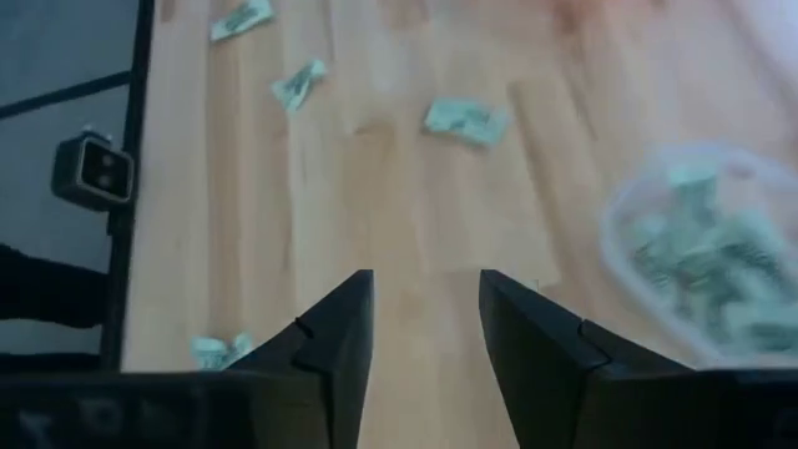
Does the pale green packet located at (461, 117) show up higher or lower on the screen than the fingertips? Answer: higher
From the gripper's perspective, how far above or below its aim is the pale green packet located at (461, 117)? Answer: 0.9 inches up
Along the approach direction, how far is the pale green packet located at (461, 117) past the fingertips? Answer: 8.5 inches
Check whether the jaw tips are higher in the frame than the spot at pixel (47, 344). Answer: yes
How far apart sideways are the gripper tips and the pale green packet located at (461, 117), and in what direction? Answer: 1.5 inches right
